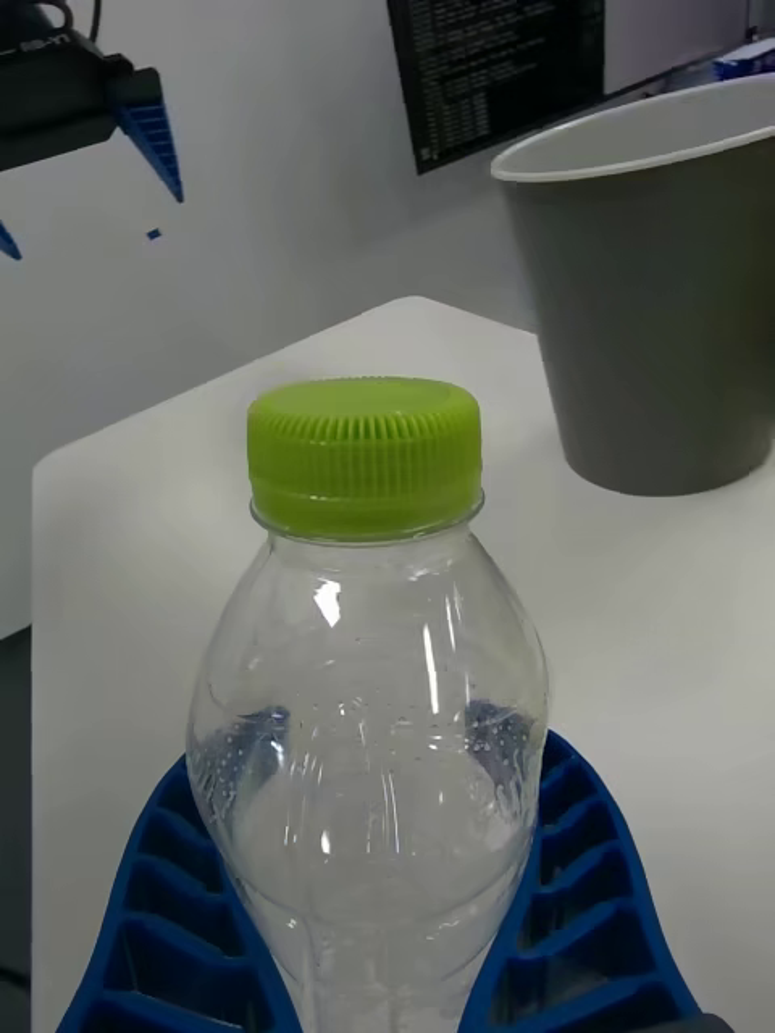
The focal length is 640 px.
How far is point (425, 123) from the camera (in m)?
1.405
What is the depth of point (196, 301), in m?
1.670
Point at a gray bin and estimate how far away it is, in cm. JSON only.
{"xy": [649, 267], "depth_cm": 35.1}
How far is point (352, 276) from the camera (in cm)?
185.0
